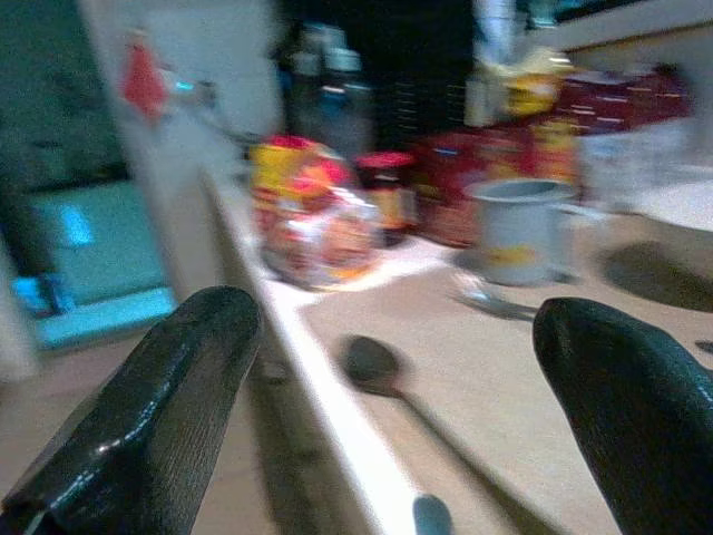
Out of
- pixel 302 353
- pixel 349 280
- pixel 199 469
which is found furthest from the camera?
pixel 349 280

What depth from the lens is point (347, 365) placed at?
29.8 centimetres

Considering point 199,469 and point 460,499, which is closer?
point 199,469

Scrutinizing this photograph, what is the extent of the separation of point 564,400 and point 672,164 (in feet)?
2.019

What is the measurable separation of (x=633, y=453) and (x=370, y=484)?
16.7cm

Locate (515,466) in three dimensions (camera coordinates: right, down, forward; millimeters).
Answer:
(71, 92, 211)

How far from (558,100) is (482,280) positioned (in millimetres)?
275

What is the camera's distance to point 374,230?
464 mm

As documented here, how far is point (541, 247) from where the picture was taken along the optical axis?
0.379m

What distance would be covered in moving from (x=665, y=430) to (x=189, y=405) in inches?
2.71

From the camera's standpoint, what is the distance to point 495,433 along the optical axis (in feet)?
0.761

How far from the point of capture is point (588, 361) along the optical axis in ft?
0.270

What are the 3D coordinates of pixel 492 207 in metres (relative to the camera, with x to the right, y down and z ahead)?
(0.109, -0.051, 0.379)

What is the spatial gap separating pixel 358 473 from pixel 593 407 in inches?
6.57

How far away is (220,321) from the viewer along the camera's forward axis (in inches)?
3.13

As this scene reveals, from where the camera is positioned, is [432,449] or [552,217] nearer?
[432,449]

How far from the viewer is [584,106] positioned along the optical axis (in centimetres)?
52.2

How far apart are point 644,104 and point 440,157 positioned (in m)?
0.260

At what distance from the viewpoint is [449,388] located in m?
0.271

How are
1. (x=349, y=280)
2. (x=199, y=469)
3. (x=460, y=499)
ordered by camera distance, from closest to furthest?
(x=199, y=469), (x=460, y=499), (x=349, y=280)

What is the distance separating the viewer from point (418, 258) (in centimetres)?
48.9

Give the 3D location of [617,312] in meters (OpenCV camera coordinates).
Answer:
(0.047, 0.008, 0.083)

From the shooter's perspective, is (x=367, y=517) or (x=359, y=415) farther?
(x=359, y=415)
